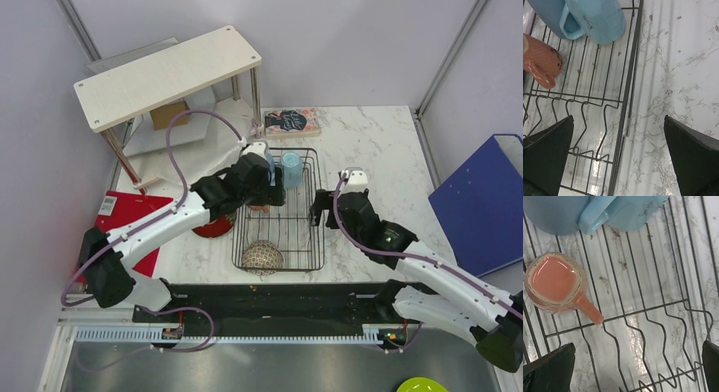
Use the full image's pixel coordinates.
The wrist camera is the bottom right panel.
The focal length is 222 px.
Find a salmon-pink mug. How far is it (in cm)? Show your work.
Location: (557, 282)
Opposite edges: (534, 303), (587, 282)
Apparent span = √((587 - 534)² + (303 - 282)²) = 57 px
True span ≈ 5.2 cm
Distance from the camera = focal length · true span / apparent span = 222 · 5.2 / 57 = 20.3 cm
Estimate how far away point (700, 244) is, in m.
0.353
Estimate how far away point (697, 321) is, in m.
0.363
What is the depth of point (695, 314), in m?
0.360
